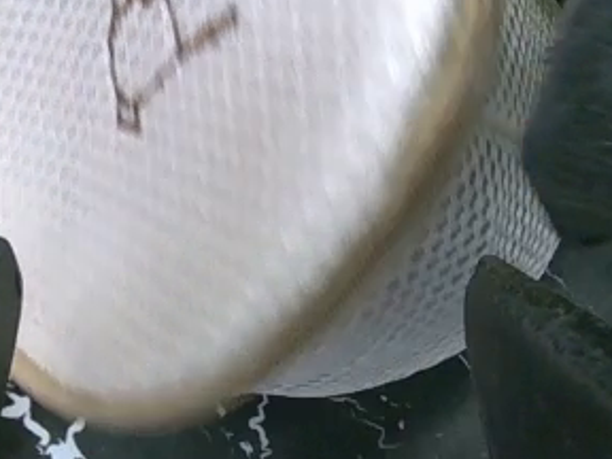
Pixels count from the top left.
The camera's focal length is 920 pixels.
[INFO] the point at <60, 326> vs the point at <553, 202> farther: The point at <60, 326>
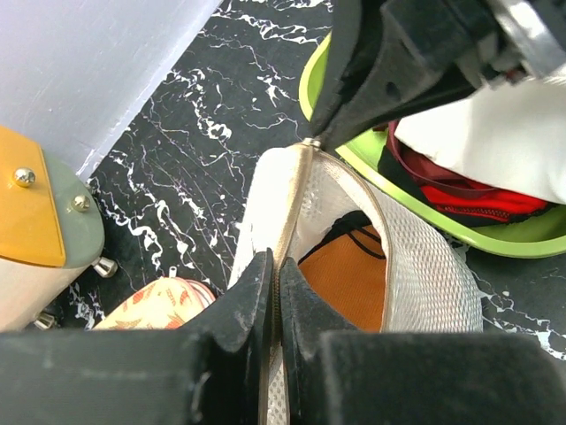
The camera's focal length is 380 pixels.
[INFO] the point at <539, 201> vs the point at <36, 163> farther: The point at <36, 163>
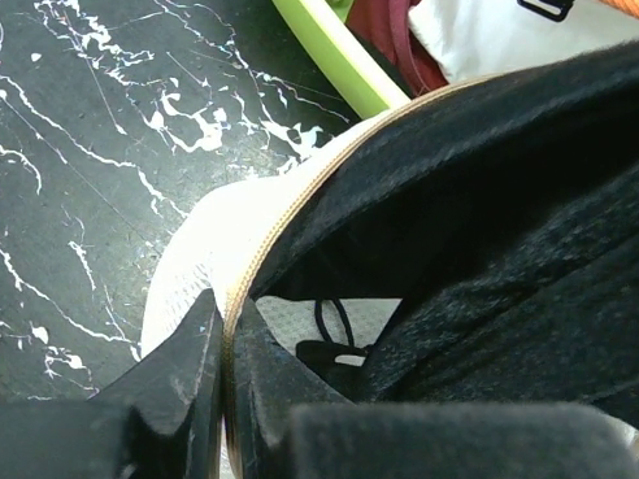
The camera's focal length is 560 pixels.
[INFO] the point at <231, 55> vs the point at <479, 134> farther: The point at <231, 55>
